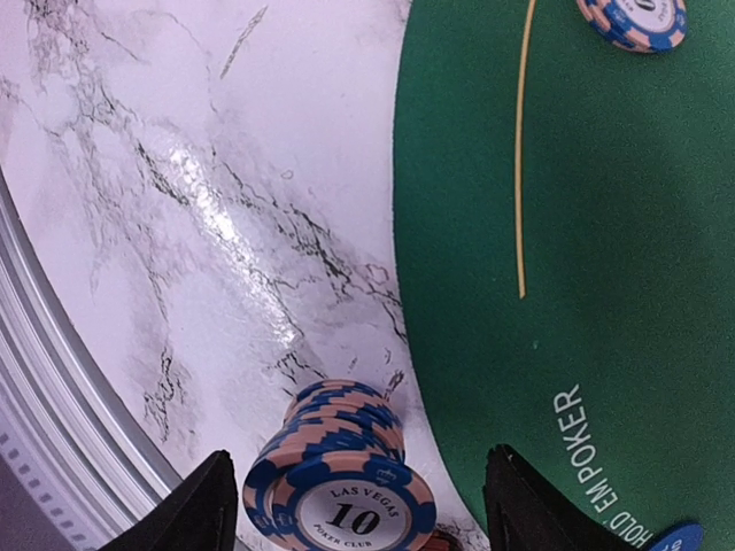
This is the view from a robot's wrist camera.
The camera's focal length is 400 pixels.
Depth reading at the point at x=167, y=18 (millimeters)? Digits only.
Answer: 110
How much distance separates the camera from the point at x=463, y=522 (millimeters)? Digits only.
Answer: 132
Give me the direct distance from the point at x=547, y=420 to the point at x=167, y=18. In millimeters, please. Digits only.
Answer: 196
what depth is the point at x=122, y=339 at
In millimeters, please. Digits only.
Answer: 131
